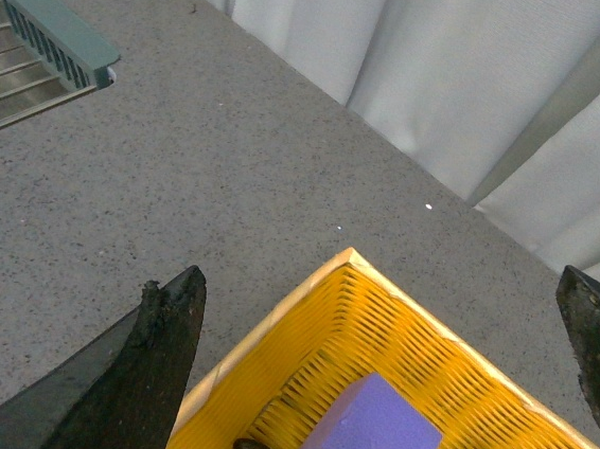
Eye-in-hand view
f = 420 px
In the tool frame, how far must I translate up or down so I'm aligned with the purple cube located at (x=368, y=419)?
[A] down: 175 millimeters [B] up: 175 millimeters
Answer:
[A]
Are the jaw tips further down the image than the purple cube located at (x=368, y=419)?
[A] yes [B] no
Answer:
[B]
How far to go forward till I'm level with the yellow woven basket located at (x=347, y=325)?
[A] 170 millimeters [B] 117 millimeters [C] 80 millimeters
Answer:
[A]
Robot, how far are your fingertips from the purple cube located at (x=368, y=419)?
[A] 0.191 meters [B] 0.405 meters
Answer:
[A]
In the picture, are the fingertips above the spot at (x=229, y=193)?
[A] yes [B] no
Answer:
[B]
